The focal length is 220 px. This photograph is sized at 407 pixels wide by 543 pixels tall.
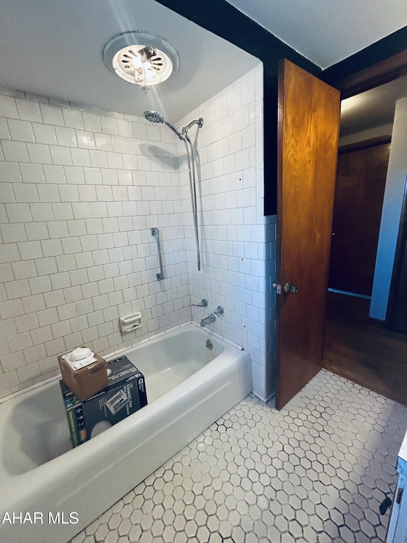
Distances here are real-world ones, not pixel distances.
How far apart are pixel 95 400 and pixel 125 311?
71cm

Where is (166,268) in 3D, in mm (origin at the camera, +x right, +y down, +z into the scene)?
(-335, -23, 2012)

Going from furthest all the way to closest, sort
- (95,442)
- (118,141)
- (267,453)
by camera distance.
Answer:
1. (118,141)
2. (267,453)
3. (95,442)

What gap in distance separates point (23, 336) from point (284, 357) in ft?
5.59

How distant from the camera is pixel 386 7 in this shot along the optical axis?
1.03m

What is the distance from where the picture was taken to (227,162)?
1511 millimetres

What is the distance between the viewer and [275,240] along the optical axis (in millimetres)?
1492

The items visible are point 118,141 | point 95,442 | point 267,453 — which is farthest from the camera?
point 118,141

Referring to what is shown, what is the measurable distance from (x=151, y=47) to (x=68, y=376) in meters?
1.75

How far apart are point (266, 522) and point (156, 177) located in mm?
2221

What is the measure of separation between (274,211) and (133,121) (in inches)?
50.0

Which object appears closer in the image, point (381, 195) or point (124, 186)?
point (124, 186)

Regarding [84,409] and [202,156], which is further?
[202,156]

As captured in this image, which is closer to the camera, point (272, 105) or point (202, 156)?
point (272, 105)

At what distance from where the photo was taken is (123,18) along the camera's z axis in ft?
2.90

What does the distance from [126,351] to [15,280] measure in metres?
0.93

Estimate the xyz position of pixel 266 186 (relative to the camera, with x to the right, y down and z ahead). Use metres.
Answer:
(0.39, -0.52, 1.35)

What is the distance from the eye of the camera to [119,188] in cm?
167

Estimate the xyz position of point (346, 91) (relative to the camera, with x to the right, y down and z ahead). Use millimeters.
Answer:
(958, -1198, 1465)

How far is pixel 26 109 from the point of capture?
4.24 ft

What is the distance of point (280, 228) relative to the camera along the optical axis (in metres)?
1.25

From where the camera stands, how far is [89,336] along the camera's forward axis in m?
1.66

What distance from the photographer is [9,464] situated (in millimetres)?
1038
